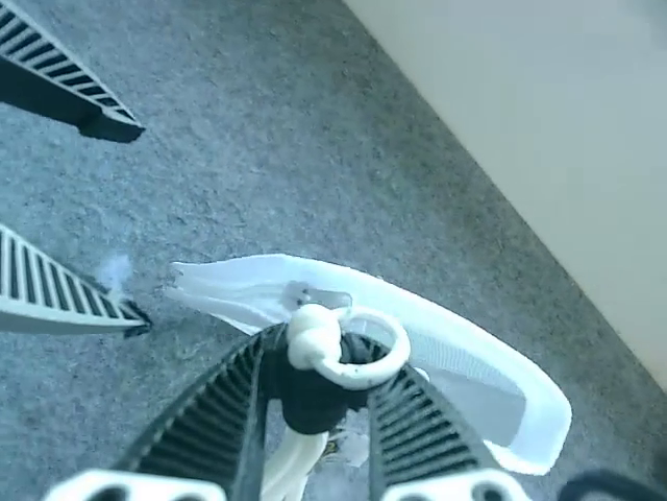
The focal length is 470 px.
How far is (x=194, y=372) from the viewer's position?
296 mm

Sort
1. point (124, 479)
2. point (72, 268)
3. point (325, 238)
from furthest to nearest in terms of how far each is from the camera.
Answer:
point (325, 238) > point (72, 268) > point (124, 479)

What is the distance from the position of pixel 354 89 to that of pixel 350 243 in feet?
0.534

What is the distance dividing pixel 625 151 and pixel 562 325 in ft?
0.551

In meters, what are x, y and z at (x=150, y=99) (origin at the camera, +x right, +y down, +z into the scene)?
(-0.145, -0.112, 0.349)

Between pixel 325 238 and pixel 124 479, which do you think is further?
pixel 325 238

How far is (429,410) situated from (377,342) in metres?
0.027

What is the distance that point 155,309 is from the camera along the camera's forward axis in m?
0.299

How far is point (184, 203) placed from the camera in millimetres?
332

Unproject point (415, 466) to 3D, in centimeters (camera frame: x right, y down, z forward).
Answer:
(1.2, 3.7, 8.2)

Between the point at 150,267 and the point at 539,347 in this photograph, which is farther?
the point at 539,347

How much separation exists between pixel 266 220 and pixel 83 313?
0.239 m

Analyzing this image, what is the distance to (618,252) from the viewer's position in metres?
0.442

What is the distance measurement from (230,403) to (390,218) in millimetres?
328

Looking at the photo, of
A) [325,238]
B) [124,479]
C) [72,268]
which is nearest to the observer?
[124,479]

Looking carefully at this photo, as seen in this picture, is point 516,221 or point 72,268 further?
point 516,221

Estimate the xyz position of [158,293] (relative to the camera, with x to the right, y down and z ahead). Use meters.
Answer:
(-0.121, 0.028, 0.304)

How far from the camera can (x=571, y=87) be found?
0.400m

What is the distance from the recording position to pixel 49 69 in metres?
0.122

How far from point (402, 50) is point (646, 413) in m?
0.436

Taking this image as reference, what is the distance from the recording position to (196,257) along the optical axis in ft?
1.058

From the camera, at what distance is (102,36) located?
351 mm

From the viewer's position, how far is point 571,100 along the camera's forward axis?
40.5 cm
